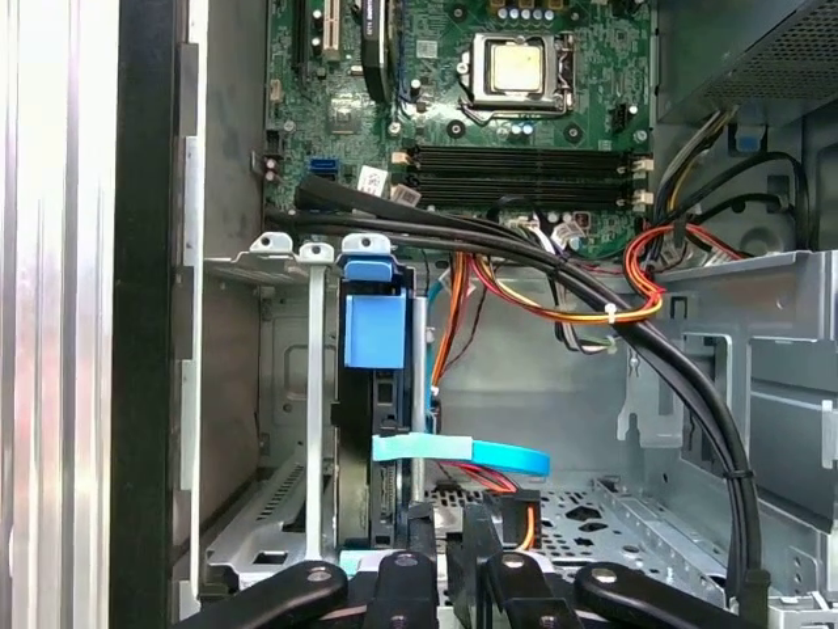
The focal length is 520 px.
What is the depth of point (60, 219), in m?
0.338
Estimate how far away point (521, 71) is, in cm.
32.4
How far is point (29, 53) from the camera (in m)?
0.338
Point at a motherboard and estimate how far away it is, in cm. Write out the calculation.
Pixel: (443, 105)
Opposite edges: (266, 129), (648, 129)
Span in the image = 648 - 266 = 382 px
True span ~ 24.4 cm
Depth = focal length * true span / span in the image = 520 * 24.4 / 382 = 33.2 cm
